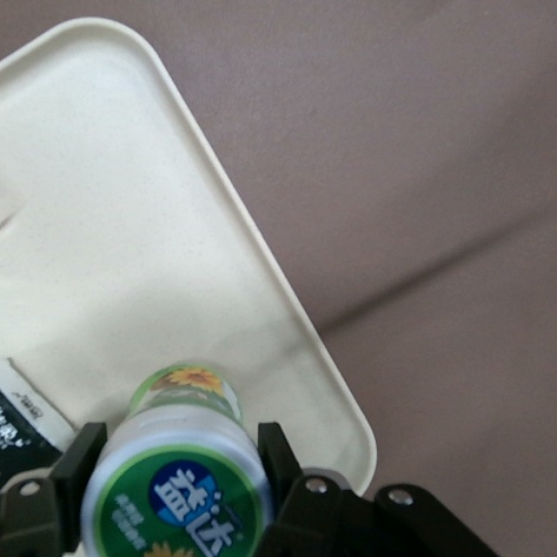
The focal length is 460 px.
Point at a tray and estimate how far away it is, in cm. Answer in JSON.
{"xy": [128, 212], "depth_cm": 21.8}
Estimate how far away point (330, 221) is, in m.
0.22
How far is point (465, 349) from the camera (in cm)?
23.0
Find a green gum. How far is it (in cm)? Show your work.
Location: (181, 477)
Edge pixels: (97, 464), (262, 464)
Size in the image = 262 - 97 = 165 px
Actual size ~ 4.5 cm
Distance from the camera = focal length * actual size / size in the image = 460 * 4.5 / 165 = 12.5 cm
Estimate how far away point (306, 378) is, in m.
0.23
